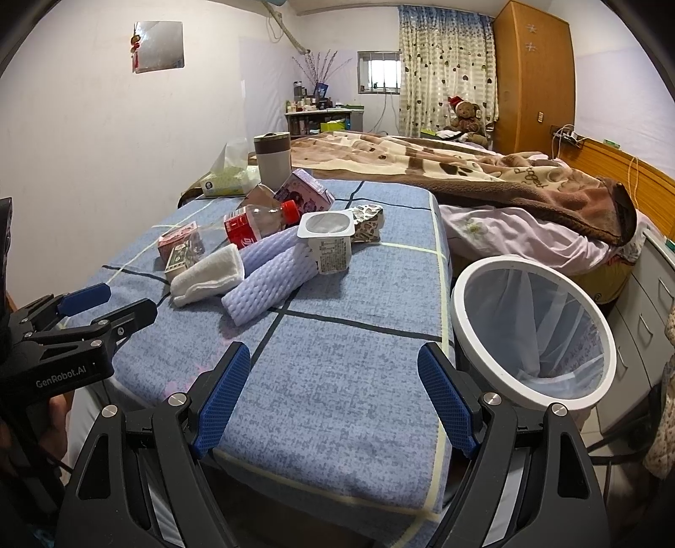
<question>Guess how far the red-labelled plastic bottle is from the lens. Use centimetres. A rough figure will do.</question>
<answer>Its depth is about 30 centimeters.</answer>
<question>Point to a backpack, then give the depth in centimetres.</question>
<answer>I can't spot any backpack.</answer>
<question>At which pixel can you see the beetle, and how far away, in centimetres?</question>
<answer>The camera can't see the beetle from here.</answer>
